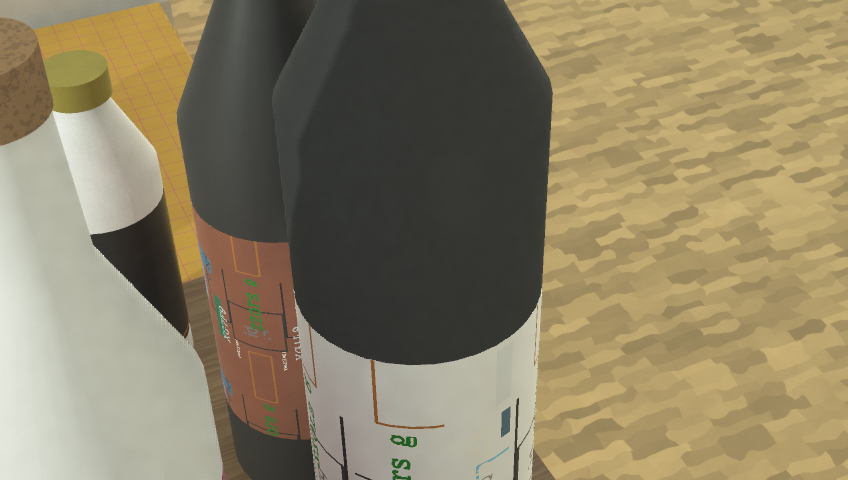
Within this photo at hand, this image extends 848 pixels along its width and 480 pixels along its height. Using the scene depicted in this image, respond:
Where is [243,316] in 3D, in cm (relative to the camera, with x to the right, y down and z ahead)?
(-7.2, 3.1, 48.7)

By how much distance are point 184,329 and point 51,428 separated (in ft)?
0.981

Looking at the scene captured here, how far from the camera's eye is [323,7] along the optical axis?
35.8 centimetres

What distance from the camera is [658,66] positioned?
77.85 inches

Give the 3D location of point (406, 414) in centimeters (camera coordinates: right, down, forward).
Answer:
(-0.6, 5.9, 41.5)

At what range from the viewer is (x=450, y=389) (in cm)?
40.9

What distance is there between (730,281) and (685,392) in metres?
0.213

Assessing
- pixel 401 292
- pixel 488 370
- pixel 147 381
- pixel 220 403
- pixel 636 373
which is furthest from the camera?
pixel 636 373

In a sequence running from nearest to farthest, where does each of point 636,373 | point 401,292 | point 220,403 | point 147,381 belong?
point 147,381 → point 401,292 → point 220,403 → point 636,373

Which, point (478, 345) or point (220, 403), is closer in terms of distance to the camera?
point (478, 345)

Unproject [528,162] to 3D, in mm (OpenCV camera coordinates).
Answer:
(32, -23, 370)

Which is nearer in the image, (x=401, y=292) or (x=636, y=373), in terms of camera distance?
(x=401, y=292)

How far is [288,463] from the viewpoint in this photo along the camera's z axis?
0.539 m

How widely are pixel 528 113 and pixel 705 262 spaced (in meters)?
1.284

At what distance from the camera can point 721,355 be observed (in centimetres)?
146.8

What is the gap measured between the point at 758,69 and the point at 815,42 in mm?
138

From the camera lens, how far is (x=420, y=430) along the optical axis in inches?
16.52

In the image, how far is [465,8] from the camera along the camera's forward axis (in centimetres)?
34.7

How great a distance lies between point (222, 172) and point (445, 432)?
0.403 ft

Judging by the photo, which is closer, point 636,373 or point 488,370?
point 488,370

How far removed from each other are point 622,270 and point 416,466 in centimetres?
118.9

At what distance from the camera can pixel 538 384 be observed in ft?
4.713

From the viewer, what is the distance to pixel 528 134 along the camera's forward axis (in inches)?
14.30
